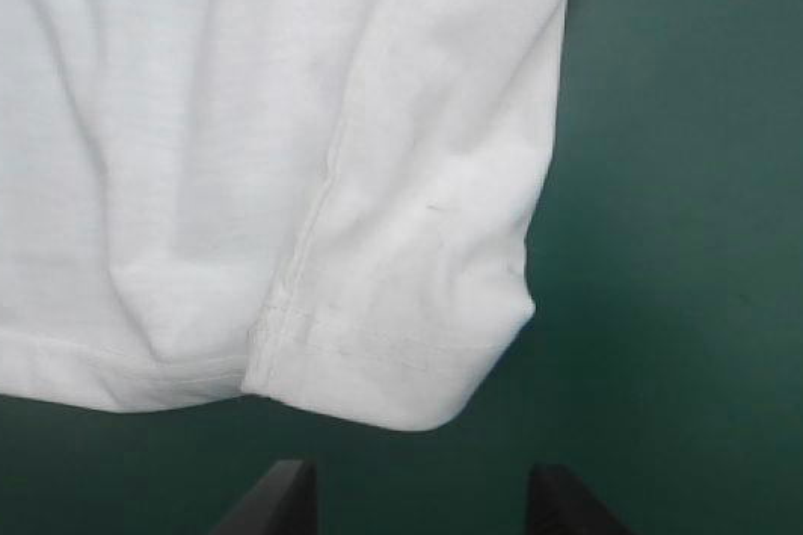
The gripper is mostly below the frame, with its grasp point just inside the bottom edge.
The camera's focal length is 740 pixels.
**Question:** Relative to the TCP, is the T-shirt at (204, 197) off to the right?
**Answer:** no

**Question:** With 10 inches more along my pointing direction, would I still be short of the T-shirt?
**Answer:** no

